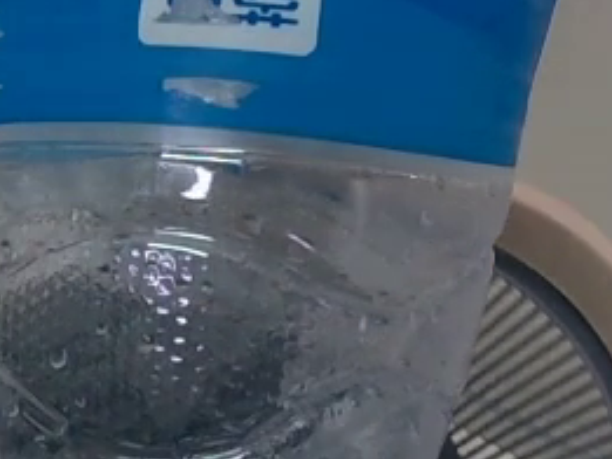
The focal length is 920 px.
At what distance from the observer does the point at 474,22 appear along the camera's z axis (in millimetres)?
88

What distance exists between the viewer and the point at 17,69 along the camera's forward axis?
0.283 feet

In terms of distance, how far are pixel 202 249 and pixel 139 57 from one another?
0.018 meters

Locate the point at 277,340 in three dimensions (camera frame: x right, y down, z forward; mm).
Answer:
(-3, 10, 82)

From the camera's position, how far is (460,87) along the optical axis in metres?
0.089

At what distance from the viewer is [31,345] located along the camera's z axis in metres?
0.083

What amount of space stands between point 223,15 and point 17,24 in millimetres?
20

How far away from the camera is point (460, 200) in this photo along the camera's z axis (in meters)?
0.091

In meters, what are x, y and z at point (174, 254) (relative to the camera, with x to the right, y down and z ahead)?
(-0.012, 0.002, 0.081)

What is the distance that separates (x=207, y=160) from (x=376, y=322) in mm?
22

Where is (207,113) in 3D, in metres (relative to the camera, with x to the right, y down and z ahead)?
(-0.009, -0.010, 0.081)

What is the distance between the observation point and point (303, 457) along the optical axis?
84mm

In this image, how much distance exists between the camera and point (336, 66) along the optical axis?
0.083 meters

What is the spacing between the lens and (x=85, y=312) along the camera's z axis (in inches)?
3.20

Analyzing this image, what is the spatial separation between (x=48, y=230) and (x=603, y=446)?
254mm

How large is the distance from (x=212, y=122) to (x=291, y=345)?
0.021 metres

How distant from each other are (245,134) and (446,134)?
0.020 metres

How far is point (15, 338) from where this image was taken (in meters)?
0.084
